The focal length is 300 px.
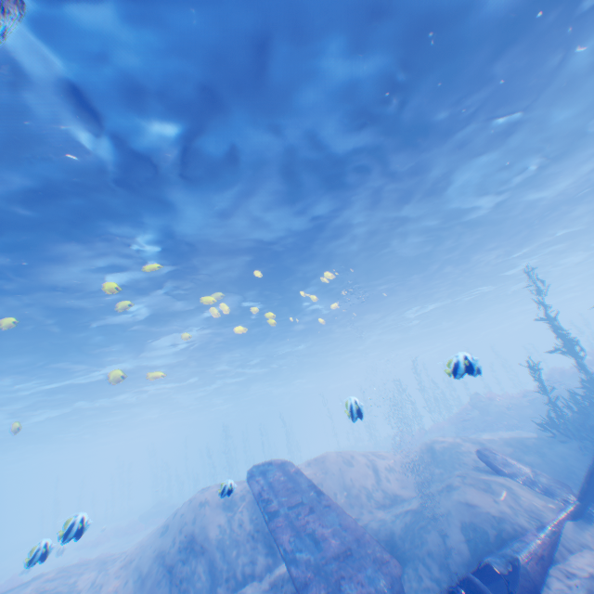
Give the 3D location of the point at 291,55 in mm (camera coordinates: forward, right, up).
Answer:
(7277, -125, 5924)

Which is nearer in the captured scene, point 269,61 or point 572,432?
point 269,61

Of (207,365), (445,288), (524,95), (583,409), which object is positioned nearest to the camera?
(524,95)

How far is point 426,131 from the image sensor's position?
10461mm

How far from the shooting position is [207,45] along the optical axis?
669 cm

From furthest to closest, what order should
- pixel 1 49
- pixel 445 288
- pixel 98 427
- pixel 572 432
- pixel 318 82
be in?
pixel 98 427 > pixel 445 288 > pixel 572 432 > pixel 318 82 > pixel 1 49

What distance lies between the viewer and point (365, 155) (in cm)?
1073

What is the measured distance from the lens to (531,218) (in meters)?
18.9

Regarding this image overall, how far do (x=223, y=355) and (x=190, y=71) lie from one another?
81.2 feet

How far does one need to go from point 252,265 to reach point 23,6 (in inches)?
467

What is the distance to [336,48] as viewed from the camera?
740 cm

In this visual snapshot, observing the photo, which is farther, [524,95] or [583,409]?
[583,409]

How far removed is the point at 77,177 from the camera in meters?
8.70

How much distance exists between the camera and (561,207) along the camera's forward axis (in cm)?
1861

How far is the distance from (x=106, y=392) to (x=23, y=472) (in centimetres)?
7913

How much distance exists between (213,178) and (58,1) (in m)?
4.96

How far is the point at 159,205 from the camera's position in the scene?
10.4m

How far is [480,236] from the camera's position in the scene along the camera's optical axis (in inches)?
761

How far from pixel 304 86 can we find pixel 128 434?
74116 millimetres

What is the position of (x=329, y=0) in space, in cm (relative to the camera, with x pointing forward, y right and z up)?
(652, 70, 651)

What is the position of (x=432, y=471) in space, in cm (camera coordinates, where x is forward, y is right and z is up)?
(1177, 535, -694)

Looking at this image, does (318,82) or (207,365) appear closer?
(318,82)

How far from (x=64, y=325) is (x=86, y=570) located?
1103cm
